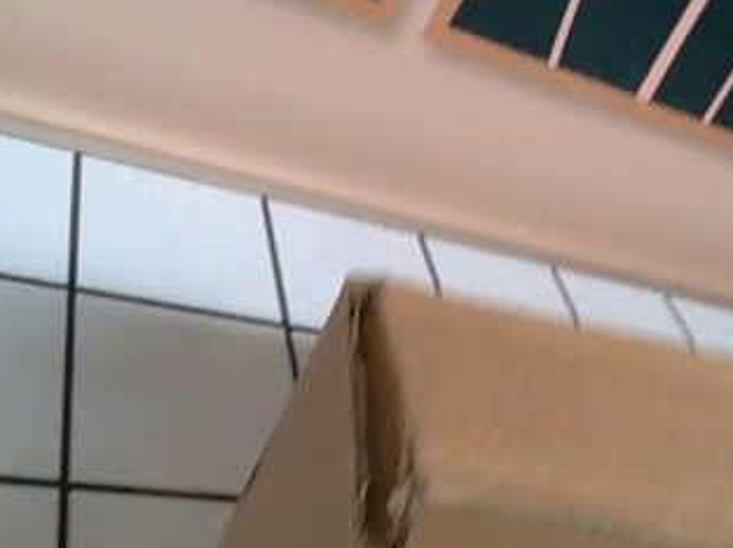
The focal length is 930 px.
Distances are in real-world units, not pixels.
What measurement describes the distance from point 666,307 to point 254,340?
32.5 cm

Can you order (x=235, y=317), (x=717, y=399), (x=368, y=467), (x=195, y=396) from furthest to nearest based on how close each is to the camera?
(x=235, y=317), (x=195, y=396), (x=717, y=399), (x=368, y=467)

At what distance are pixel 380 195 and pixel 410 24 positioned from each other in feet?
0.38

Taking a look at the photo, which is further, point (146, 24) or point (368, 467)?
point (146, 24)

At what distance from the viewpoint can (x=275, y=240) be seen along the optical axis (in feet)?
1.61

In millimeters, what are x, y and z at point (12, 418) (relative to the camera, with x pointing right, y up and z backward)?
(-129, -53, -345)

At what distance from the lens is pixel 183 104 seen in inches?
20.08

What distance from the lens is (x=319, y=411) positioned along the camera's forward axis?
0.16 m

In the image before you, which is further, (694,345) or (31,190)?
(694,345)

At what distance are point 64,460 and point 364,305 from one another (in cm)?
22.5

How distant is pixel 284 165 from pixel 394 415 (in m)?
0.42

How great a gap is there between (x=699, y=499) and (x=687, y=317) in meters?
0.52

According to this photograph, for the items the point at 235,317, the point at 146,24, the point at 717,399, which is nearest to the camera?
the point at 717,399

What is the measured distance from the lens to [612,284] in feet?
2.02

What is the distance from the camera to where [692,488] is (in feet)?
0.47

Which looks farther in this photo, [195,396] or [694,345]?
[694,345]

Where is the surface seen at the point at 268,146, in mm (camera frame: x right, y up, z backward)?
(-56, 73, -539)

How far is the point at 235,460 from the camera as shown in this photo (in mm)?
375

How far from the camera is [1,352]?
364 millimetres

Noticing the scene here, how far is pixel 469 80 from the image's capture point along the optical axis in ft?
1.76

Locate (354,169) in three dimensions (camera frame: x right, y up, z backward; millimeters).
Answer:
(-6, 63, -563)

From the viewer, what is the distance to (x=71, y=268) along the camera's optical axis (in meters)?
0.41
